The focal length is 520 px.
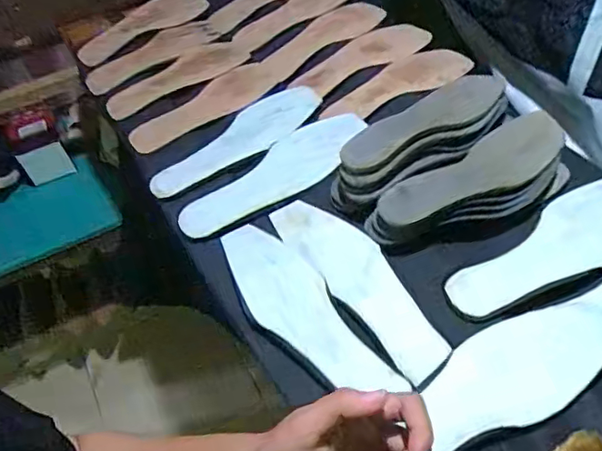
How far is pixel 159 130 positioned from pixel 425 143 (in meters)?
0.38

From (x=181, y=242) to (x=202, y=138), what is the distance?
18.0cm

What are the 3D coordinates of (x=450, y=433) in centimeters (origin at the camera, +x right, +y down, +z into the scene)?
(13.0, 18.0, 44.9)

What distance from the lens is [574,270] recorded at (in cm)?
54.1

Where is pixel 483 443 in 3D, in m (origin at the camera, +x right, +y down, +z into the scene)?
(0.157, 0.188, 0.446)

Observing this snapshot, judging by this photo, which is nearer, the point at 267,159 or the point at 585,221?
the point at 585,221

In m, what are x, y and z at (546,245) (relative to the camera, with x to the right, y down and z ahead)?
(0.263, 0.021, 0.557)

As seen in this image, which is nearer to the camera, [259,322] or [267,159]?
[259,322]

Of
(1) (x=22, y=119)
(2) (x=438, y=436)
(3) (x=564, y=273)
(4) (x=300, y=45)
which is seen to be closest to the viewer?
(2) (x=438, y=436)

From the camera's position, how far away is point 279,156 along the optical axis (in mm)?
692

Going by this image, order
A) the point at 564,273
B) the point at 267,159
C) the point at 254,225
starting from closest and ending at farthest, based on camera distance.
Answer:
the point at 564,273 → the point at 254,225 → the point at 267,159

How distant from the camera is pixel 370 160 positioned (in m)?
0.58

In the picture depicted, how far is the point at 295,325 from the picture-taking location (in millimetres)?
532

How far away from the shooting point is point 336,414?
11.63 inches

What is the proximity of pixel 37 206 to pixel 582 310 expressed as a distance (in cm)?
107.8

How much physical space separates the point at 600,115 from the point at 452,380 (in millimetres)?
538

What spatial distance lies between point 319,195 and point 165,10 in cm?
51.6

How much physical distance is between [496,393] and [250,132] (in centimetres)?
46.3

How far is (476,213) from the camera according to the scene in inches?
22.85

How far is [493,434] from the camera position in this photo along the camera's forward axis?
1.472 ft

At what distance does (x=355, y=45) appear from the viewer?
0.84 m

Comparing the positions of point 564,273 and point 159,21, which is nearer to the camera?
point 564,273

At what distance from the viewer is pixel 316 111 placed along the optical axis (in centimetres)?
76.5
